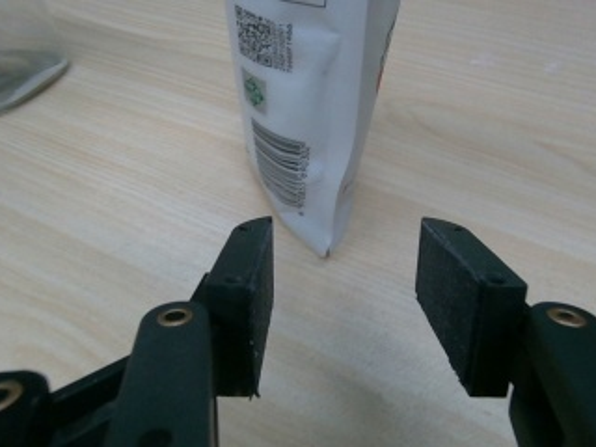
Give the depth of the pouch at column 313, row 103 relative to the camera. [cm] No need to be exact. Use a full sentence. Looking through the camera, the pouch at column 313, row 103 is about 12 cm away.
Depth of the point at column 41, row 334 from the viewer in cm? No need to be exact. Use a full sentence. The distance between the lens and the point at column 41, row 334 is 14 cm.
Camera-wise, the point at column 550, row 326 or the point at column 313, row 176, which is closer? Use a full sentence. Comparing the point at column 550, row 326 with the point at column 313, row 176, the nearer to the camera is the point at column 550, row 326.
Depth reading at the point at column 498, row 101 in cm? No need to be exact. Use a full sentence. The point at column 498, row 101 has a depth from the camera of 23 cm.
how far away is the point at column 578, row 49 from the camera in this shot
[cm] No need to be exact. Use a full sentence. Seen from the camera, the point at column 578, row 49 lies at a depth of 27 cm.
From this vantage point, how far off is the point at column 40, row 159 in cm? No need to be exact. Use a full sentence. The distance from the camera to the point at column 40, row 159 comes out to 20 cm.
